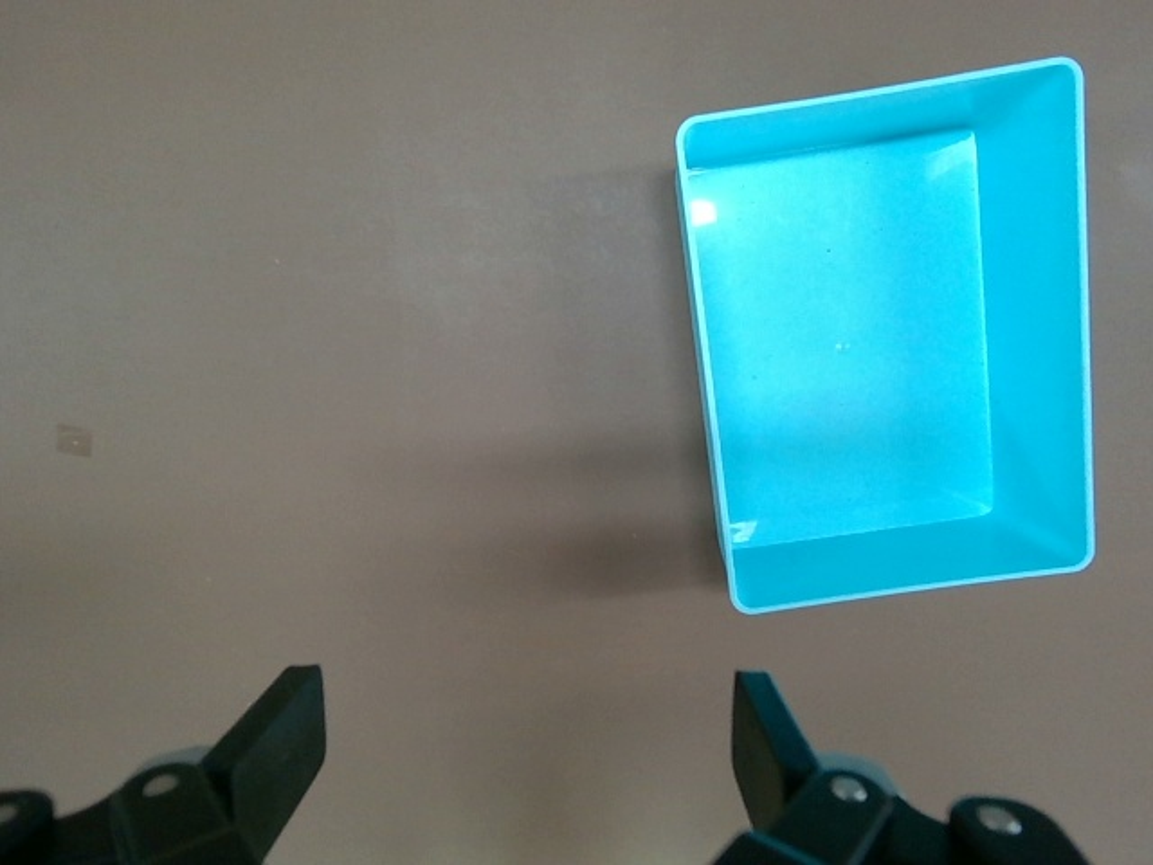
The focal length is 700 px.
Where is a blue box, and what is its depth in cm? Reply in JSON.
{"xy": [887, 256], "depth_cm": 52.1}
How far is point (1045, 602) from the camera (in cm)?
56.2
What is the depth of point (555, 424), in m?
0.55
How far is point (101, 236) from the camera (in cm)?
53.7
